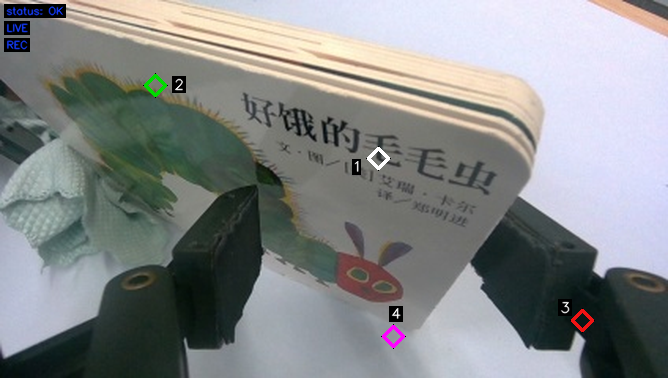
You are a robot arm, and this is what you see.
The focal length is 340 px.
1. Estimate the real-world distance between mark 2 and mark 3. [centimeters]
Around 9.9 centimetres.
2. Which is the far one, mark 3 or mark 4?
Mark 4 sits farther back.
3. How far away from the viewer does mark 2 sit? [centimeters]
7.2 centimetres.
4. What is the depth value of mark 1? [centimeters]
6.3 centimetres from the camera.
